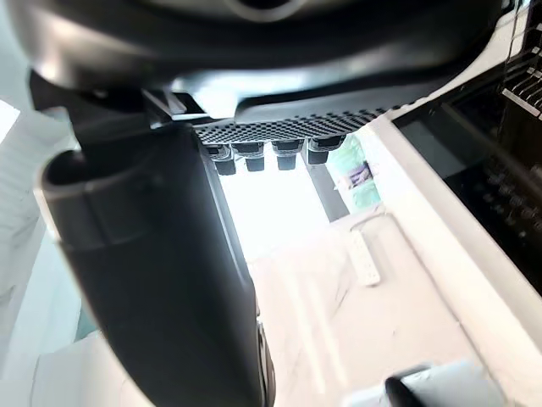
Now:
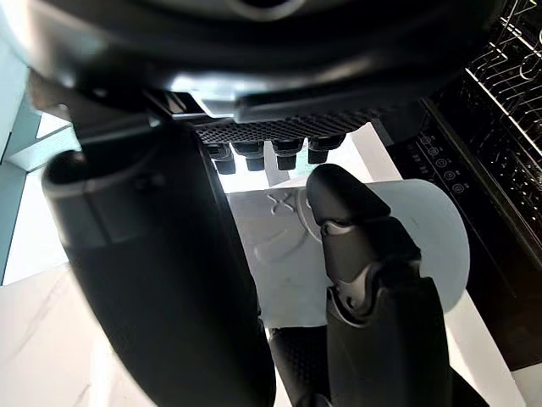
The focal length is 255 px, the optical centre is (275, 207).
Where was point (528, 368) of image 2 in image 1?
out of view
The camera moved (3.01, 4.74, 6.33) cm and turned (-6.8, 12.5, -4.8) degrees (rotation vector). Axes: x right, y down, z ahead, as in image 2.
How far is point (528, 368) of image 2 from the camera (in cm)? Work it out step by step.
Same point in image 1: out of view, so can't triangulate
Depth ≈ 28.1 cm
